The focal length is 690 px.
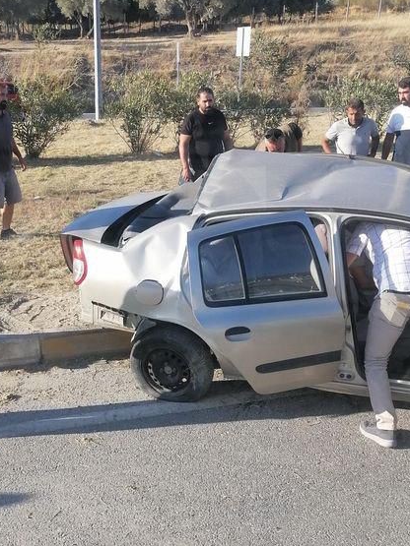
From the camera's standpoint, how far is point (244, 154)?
515 cm

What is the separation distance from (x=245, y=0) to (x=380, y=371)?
54.7 m

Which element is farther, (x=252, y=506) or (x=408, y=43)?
(x=408, y=43)

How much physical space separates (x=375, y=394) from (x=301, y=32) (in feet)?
147

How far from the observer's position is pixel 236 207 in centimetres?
450

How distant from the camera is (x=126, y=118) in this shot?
14.7 m

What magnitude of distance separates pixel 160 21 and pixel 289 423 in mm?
55741

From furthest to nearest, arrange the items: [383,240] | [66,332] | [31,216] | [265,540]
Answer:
[31,216] > [66,332] > [383,240] > [265,540]

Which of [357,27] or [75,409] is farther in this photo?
[357,27]

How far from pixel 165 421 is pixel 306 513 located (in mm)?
1257

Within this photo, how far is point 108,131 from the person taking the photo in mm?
19392

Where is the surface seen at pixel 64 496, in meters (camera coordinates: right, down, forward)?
(-0.75, 1.20, 3.62)

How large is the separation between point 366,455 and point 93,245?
233 cm

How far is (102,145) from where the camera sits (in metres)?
16.7

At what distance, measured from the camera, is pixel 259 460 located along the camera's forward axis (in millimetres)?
3980

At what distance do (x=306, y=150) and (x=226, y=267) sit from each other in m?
11.1

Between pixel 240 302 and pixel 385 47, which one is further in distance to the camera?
pixel 385 47

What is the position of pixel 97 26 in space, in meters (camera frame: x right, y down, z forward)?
(-3.58, -8.15, 23.61)

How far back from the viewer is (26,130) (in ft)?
45.5

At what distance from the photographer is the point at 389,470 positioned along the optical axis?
3.87 meters

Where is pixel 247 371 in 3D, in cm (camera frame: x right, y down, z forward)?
(27, 62, 433)

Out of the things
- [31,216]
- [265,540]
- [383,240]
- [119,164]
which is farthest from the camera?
[119,164]

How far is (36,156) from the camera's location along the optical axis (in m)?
14.3
